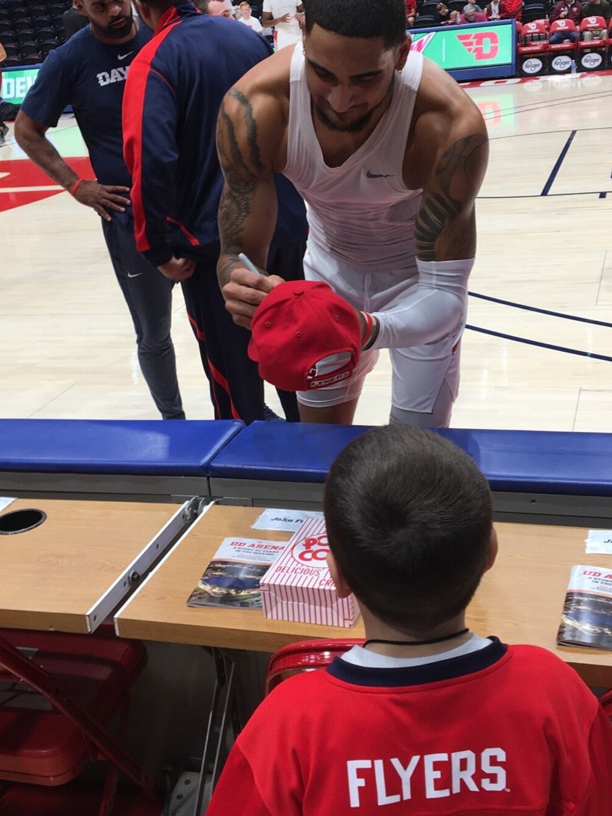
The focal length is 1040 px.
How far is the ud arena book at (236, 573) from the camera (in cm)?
174.3
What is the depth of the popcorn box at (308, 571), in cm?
160.1
